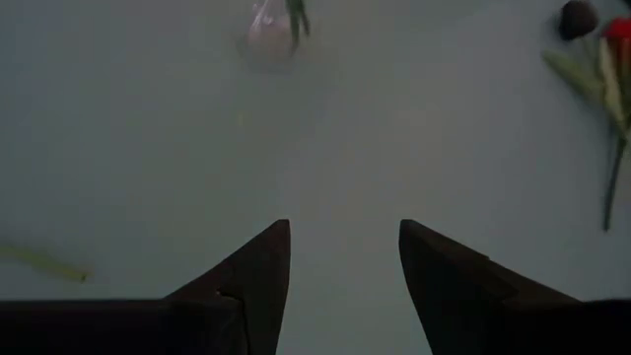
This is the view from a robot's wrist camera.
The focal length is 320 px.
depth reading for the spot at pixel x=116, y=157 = 21.9 cm
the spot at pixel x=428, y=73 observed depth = 32.0 cm
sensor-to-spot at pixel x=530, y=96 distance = 36.0 cm
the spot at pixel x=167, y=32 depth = 24.8 cm
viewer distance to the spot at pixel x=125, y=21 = 24.0 cm
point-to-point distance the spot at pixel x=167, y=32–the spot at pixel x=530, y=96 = 37.8 cm
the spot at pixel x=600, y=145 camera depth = 37.9 cm
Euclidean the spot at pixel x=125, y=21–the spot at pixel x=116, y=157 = 10.7 cm
